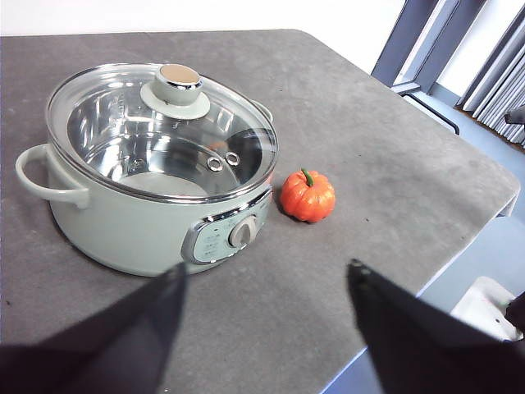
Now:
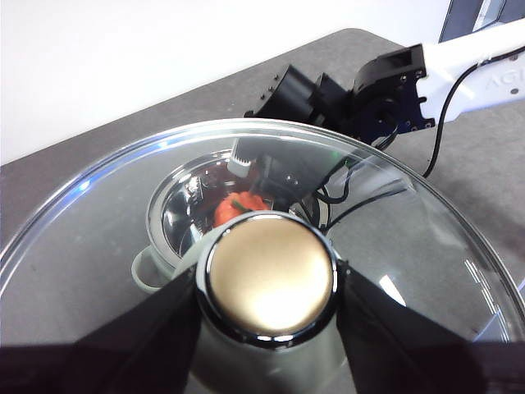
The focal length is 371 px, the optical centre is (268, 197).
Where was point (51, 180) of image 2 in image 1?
out of view
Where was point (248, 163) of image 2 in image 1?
out of view
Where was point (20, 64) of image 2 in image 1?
out of view
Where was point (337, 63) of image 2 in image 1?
[284, 54]
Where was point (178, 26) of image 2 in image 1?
out of view
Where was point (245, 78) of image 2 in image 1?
[189, 39]
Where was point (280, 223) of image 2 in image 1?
moved
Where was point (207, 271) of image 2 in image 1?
moved
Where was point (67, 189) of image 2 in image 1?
out of view
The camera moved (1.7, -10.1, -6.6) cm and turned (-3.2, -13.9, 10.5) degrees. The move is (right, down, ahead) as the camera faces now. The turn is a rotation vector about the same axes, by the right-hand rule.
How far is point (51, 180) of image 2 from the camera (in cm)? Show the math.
Same point in image 1: out of view, so can't triangulate
Depth by eye ≈ 72.9 cm
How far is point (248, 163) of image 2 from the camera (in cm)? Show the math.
Same point in image 1: out of view, so can't triangulate
Depth by eye ≈ 22.0 cm
